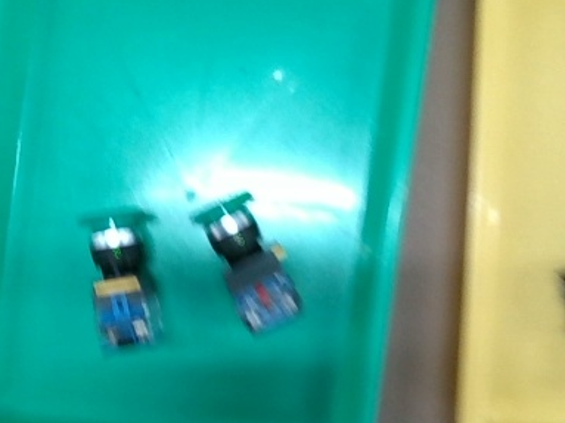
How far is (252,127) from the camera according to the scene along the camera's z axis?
0.354m

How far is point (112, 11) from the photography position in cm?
35.5

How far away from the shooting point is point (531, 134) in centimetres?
35.6

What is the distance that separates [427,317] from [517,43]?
18.0cm

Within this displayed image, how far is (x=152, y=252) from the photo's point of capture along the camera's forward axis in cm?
35.1

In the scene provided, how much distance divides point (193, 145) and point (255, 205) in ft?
0.173

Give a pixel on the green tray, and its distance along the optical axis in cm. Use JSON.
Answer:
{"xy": [189, 31], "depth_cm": 35.6}

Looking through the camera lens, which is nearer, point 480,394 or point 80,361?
point 480,394

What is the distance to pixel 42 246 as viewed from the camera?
34.9 centimetres

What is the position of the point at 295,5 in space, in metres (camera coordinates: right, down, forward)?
(0.008, -0.126, 0.358)

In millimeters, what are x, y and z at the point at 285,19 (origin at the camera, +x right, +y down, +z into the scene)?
(2, -117, 357)

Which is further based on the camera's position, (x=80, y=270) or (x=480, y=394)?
(x=80, y=270)

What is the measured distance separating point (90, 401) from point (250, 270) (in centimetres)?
13.3

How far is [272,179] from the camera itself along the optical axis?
0.354 metres

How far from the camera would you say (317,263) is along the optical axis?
0.352m

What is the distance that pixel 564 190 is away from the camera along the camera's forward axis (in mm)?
355

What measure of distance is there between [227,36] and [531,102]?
192mm
